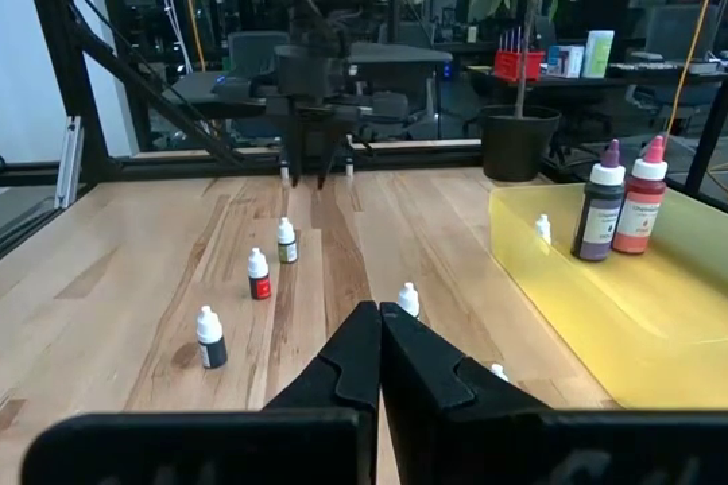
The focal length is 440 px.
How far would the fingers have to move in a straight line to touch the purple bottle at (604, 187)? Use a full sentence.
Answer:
The Euclidean distance from the gripper fingertips to the purple bottle at (604, 187) is 40.3cm.
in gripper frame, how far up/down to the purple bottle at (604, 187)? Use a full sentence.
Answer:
In the gripper's frame, the vertical correction needed to align with the purple bottle at (604, 187) is 4.1cm down.
